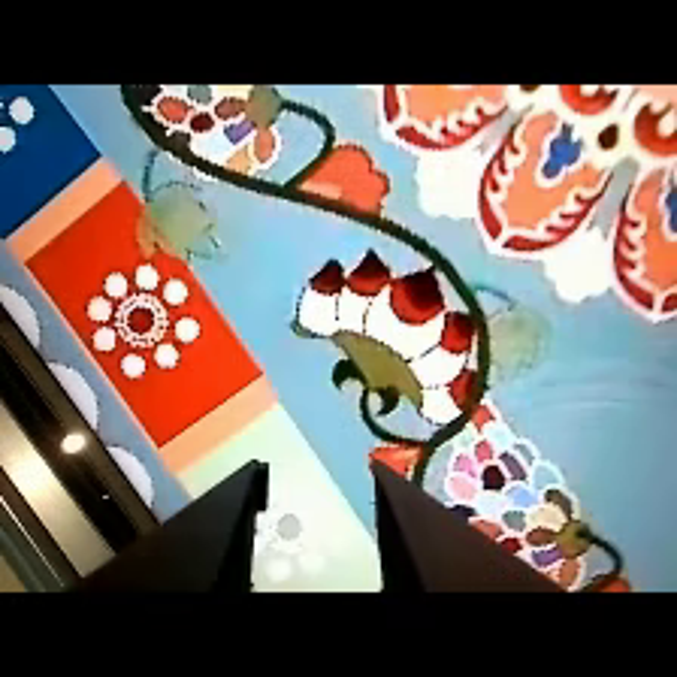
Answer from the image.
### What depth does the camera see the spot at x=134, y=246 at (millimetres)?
The spot at x=134, y=246 sits about 405 millimetres away.

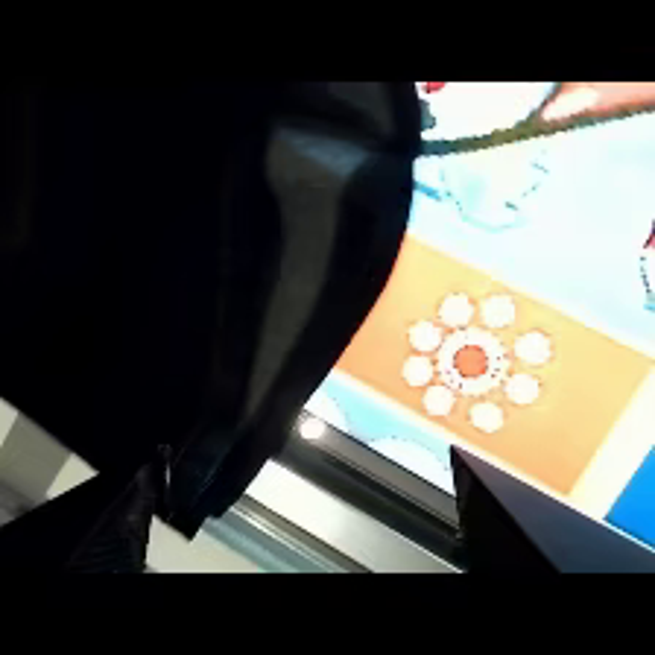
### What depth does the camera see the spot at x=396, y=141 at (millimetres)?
The spot at x=396, y=141 sits about 304 millimetres away.

